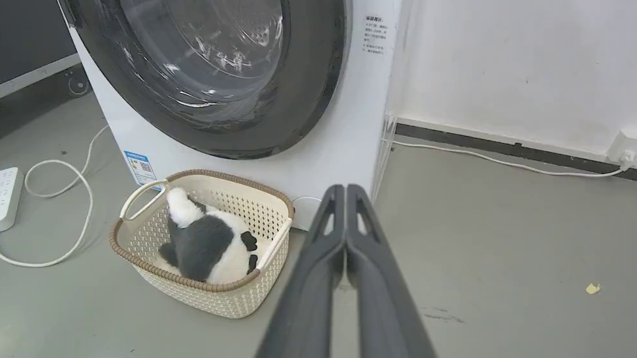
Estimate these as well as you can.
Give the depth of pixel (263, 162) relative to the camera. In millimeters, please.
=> 619 millimeters
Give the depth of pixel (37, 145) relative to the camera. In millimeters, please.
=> 1041 millimeters
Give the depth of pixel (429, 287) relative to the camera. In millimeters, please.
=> 642 millimeters
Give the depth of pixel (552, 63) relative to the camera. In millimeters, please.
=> 791 millimeters
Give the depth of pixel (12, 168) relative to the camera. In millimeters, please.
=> 900 millimeters
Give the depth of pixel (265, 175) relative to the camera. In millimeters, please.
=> 641 millimeters
